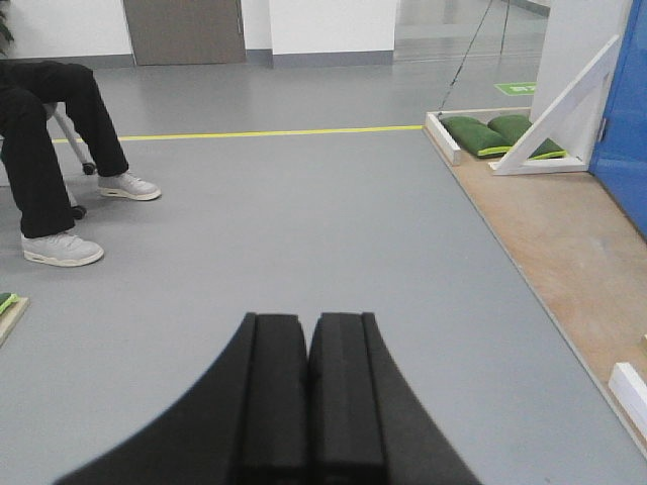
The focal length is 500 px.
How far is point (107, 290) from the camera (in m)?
1.590
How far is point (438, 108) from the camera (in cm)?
300.3
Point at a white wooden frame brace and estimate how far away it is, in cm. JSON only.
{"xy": [516, 164], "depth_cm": 214.2}
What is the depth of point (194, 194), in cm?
215.0
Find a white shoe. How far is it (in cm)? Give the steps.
Position in the image: (59, 250)
Edge pixels: (62, 232), (62, 266)
Size in the image = 266 - 232 = 34 px
Real size ≈ 11.4 cm
Depth = focal length · real size / size in the image = 500 · 11.4 / 34 = 167.6 cm
